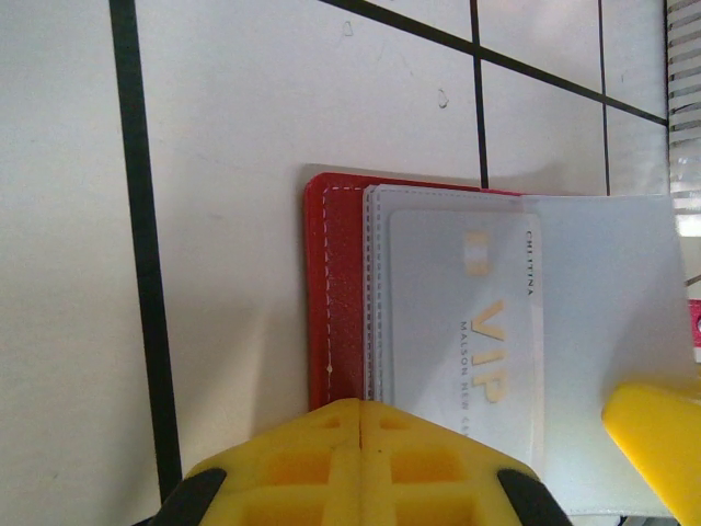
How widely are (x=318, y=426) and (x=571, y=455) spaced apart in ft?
0.28

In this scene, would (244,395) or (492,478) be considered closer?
(492,478)

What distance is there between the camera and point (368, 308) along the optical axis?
9.2cm

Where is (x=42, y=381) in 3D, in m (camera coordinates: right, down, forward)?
(-0.044, 0.017, 0.062)

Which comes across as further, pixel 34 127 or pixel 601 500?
pixel 601 500

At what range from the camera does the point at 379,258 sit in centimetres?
9.3

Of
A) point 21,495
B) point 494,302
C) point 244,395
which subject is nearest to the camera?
point 21,495

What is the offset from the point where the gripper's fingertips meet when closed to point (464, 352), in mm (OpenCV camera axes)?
(27, -13, 11)

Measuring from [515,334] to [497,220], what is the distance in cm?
3.0

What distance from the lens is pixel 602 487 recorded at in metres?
0.13

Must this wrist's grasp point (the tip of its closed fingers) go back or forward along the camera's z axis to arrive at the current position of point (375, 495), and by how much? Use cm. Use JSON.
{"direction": "back", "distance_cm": 3.6}

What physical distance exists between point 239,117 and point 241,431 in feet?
0.20

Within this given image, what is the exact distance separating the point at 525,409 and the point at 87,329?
0.10 meters

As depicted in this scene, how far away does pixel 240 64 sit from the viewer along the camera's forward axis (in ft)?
0.27

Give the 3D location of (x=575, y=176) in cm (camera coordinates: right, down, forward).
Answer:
(9.2, -3.6, 17.5)

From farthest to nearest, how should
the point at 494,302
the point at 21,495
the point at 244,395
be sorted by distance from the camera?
the point at 494,302 > the point at 244,395 > the point at 21,495

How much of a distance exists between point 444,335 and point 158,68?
0.08 m

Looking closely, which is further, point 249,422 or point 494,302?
point 494,302

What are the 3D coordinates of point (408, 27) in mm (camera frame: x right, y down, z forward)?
(15, -62, 112)

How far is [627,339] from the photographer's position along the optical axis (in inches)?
4.92

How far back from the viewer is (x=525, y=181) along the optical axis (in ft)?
0.49

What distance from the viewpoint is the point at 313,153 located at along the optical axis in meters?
0.09

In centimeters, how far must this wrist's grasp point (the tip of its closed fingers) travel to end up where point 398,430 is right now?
1.9

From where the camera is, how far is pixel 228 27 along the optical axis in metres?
0.08

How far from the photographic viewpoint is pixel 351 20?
0.327 feet

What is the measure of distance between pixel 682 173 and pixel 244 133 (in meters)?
0.27

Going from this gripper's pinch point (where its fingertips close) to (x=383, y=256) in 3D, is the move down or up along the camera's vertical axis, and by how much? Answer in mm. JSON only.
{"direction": "up", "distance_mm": 36}
